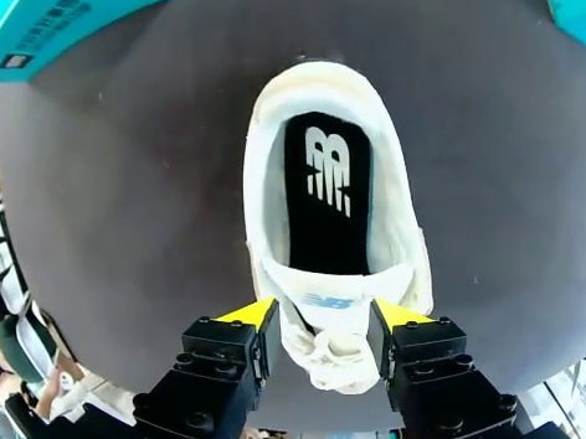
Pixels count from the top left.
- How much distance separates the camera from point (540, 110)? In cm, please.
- Its depth is about 15.4cm.
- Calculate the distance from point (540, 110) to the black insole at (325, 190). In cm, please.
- roughly 23.9cm
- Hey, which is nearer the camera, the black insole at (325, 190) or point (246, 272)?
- the black insole at (325, 190)
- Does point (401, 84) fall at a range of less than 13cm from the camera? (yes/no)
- No.
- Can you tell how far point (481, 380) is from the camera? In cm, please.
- Depth: 5.1cm.
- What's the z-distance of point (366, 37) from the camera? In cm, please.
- Depth: 16.6cm.
